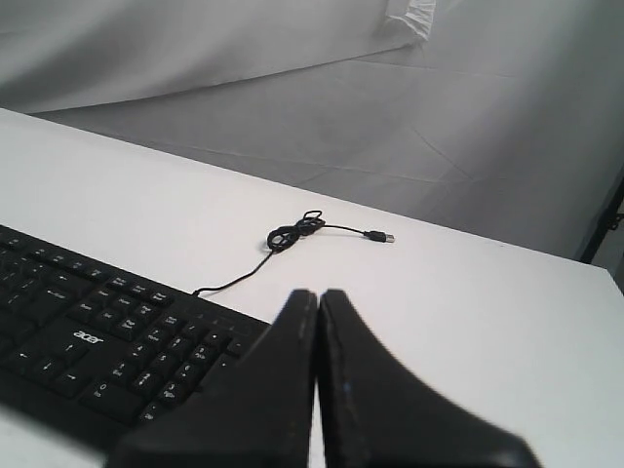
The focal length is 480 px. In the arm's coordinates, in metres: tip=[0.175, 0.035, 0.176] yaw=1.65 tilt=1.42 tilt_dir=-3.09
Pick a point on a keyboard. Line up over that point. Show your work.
Keyboard: at (107, 348)
Where the gripper would land: below the image
Gap right in the image ~ -0.104 m
Gap up in the image ~ 0.143 m
Image right, in the arm's axes = (cos(yaw), sin(yaw)) = (cos(1.65), sin(1.65)) = (-0.079, 0.997)
Image up, in the arm's axes = (-sin(yaw), cos(yaw)) = (-0.997, -0.079)
Move = gap right * image right + gap up * image up = -0.104 * (-0.079, 0.997) + 0.143 * (-0.997, -0.079) = (-0.134, -0.115) m
Target = tip + move = (0.175, 0.035) + (-0.134, -0.115) = (0.041, -0.080) m
Length of the move = sqrt((-0.134)**2 + (-0.115)**2) = 0.177 m
Lined up to begin with (within 0.02 m)? 0.177 >= 0.02, so no
